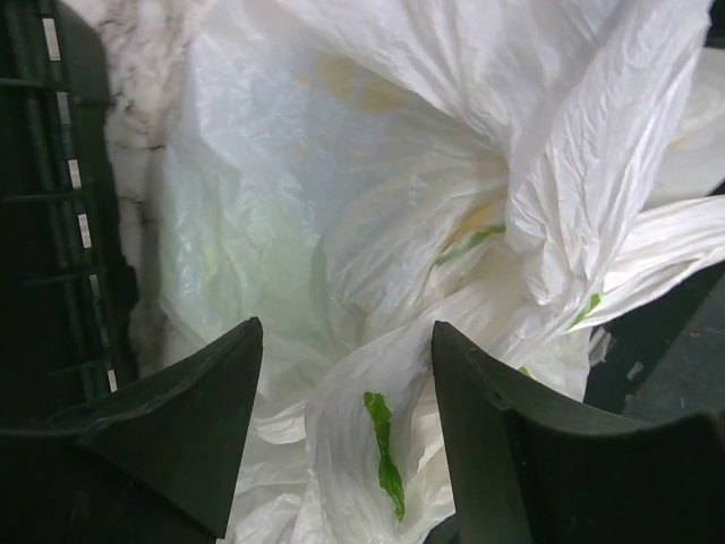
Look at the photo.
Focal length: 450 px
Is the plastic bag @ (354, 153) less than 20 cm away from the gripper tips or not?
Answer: Yes
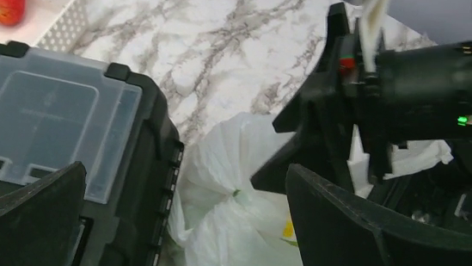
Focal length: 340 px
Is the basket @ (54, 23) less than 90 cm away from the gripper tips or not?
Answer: Yes
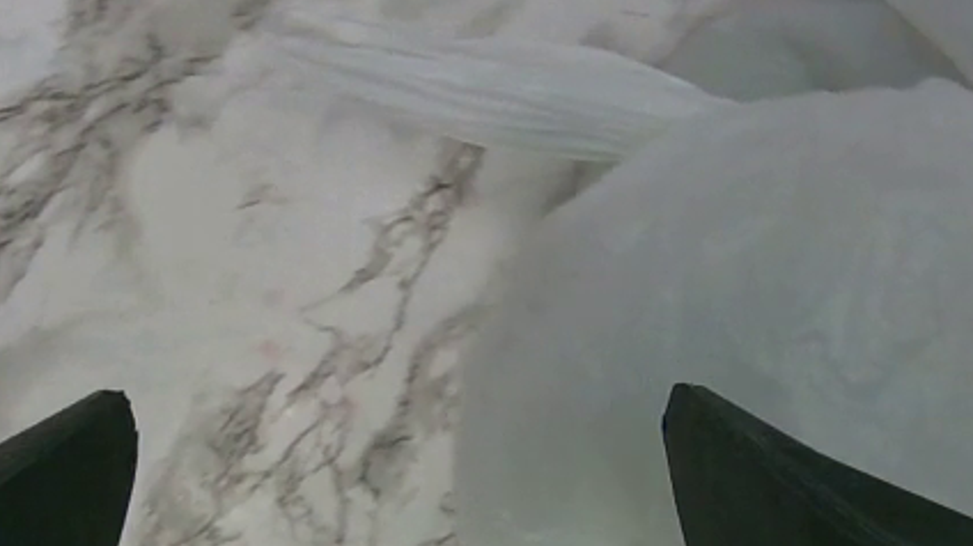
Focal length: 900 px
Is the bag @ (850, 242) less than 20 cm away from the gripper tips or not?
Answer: Yes
